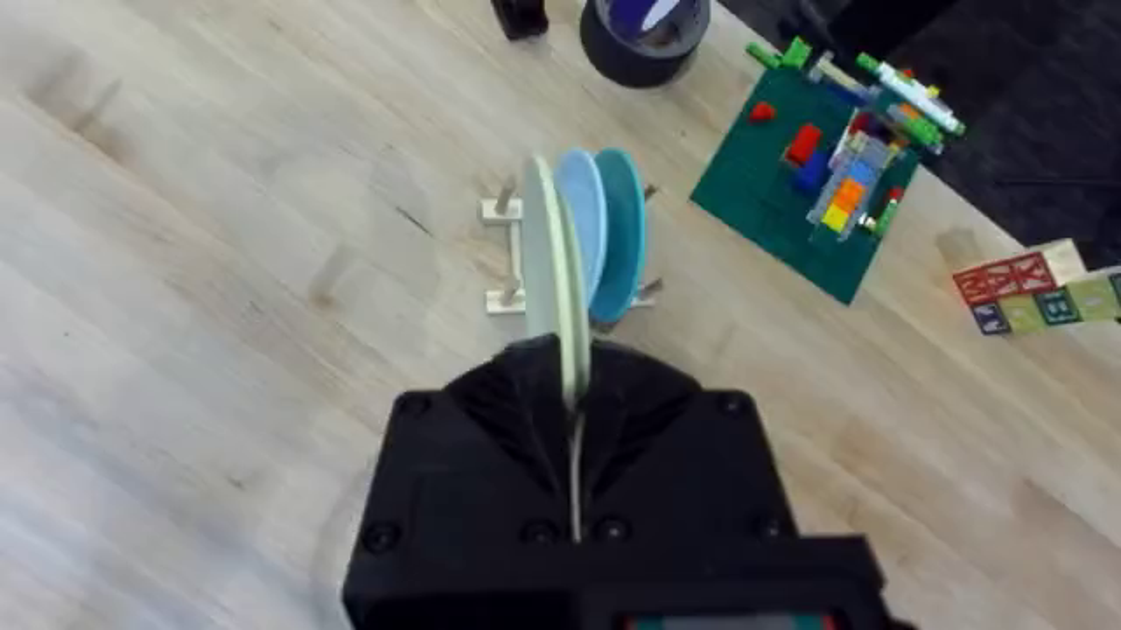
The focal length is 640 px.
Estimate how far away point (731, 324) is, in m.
0.51
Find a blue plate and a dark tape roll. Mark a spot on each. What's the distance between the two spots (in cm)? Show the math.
Blue plate: at (620, 279), depth ≈ 39.7 cm
Dark tape roll: at (643, 62), depth ≈ 48.3 cm
Gap across the image ≈ 16.9 cm
Depth gap = 48.3 − 39.7 = 8.6 cm
Straight-line distance = √(gap across the image² + depth gap²) = √(16.9² + 8.6²) = 19.0 cm
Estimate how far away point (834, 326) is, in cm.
52.4
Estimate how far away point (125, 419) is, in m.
0.41
